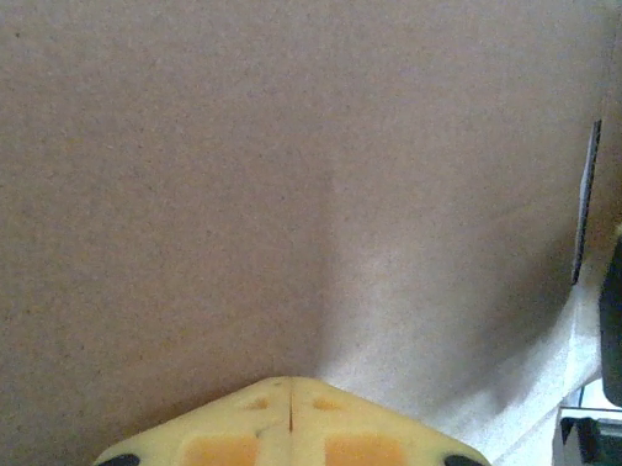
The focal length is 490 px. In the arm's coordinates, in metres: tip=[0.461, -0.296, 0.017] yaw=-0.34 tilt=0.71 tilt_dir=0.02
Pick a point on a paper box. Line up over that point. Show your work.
Paper box: pixel (193, 148)
Spot straight below the gripper: (275, 394)
Gap right in the picture ≈ -0.016 m
Gap up in the picture ≈ 0.049 m
Picture right, in the arm's axes = (cos(yaw), sin(yaw)) = (cos(-0.34), sin(-0.34)) = (0.943, -0.333)
Picture up, in the arm's axes = (-sin(yaw), cos(yaw)) = (0.333, 0.943)
Move = gap right × picture right + gap up × picture up = -0.016 × (0.943, -0.333) + 0.049 × (0.333, 0.943) = (0.001, 0.052) m
New position = tip + move = (0.461, -0.296) + (0.001, 0.052) = (0.462, -0.244) m
Distance to move = √(0.001² + 0.052²) = 0.052 m
Already lined up (within 0.02 m)? 0.052 ≥ 0.02, so no
